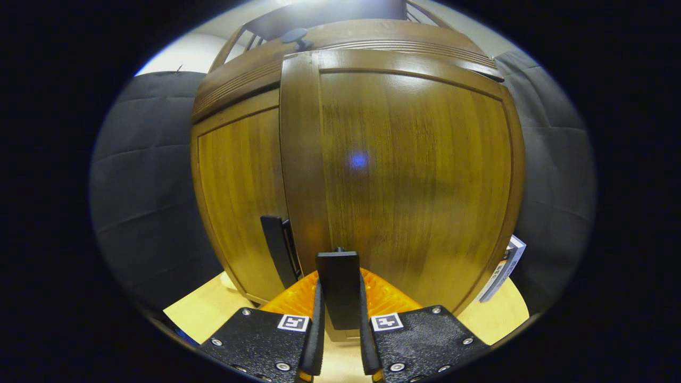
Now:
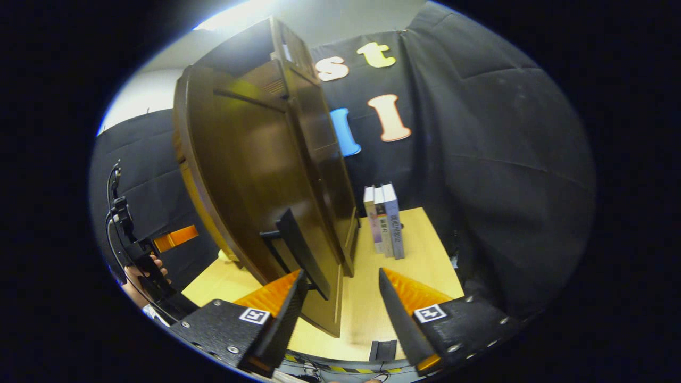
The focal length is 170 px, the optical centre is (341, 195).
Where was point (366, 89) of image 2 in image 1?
hidden
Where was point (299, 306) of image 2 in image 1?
on the gripper
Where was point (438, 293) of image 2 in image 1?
on the gripper
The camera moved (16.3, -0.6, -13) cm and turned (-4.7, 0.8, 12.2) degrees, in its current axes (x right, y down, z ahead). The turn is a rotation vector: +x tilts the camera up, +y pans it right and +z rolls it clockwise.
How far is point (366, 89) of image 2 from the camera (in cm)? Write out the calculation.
Match in image 1: hidden, so can't triangulate
Depth by eye: about 74.6 cm
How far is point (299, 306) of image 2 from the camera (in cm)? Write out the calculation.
Match in image 1: it moves with the camera, so can't triangulate
Depth by eye: about 9.8 cm
